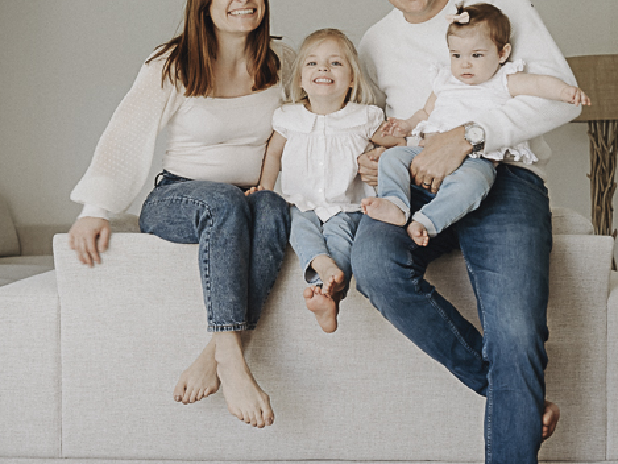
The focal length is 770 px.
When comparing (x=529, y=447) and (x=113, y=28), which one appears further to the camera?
(x=113, y=28)

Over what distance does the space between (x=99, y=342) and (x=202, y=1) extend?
93cm

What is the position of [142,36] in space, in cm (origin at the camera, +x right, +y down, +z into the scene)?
(-114, -135, 527)

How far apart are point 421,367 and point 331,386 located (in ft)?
0.66

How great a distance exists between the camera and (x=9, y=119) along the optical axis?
5.35 meters

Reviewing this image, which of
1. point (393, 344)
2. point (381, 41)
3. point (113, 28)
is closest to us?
point (393, 344)

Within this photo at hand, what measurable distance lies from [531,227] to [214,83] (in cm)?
94

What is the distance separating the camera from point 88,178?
1861mm

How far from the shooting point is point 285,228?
173 centimetres

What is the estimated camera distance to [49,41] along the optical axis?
531cm

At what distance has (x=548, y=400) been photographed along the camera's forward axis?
1707mm

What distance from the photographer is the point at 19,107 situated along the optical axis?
17.5 feet

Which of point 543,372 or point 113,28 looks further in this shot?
point 113,28

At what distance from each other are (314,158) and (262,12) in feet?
1.64

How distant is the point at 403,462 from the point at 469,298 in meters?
0.39

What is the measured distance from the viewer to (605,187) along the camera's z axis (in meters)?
4.62

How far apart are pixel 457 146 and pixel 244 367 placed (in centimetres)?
66

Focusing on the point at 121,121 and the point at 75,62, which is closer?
the point at 121,121

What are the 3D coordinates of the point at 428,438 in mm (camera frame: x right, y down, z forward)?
(264, 448, 1714)

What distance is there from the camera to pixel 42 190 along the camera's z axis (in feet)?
17.6

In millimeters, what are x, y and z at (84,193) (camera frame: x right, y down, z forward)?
(-535, -95, 1861)

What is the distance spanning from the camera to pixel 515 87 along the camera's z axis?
175 centimetres

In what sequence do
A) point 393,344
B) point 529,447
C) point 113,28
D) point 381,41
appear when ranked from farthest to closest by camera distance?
point 113,28
point 381,41
point 393,344
point 529,447
